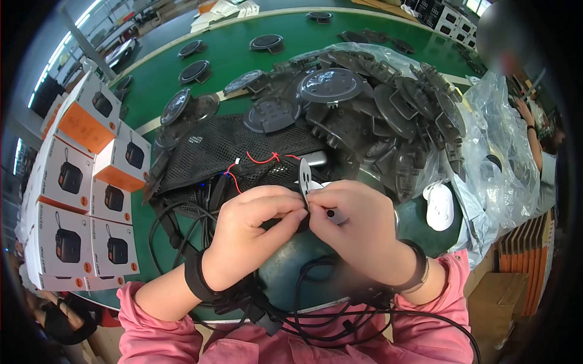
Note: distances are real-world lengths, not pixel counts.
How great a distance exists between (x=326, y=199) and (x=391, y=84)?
229 mm

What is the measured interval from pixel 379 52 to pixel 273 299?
0.499 meters

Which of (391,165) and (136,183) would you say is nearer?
(391,165)

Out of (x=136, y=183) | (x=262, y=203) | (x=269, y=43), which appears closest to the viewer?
(x=262, y=203)

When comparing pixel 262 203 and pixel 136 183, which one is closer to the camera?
pixel 262 203

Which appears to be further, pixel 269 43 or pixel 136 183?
pixel 269 43

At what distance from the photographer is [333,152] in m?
0.244

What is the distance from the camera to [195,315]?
223mm

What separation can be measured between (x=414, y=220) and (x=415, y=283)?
4.90 inches

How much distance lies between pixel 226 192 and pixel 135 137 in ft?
0.766

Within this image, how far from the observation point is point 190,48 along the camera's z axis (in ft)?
1.332

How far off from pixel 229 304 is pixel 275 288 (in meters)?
0.073

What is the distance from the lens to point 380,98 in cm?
21.4

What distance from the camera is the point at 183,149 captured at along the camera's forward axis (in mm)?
251

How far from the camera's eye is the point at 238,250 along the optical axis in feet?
0.498

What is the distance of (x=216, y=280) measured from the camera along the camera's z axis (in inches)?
6.38

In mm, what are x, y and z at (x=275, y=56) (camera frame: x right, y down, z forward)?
(-25, -365, 436)

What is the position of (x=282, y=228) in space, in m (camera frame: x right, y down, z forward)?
(-0.002, 0.040, 0.172)

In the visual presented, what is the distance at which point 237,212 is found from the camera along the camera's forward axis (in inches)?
6.02

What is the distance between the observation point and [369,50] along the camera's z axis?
296mm

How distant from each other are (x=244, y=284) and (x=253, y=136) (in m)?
0.197

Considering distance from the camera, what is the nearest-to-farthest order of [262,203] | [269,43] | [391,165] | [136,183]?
[262,203] → [391,165] → [136,183] → [269,43]

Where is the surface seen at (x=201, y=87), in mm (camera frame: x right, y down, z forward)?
(-196, -233, 366)
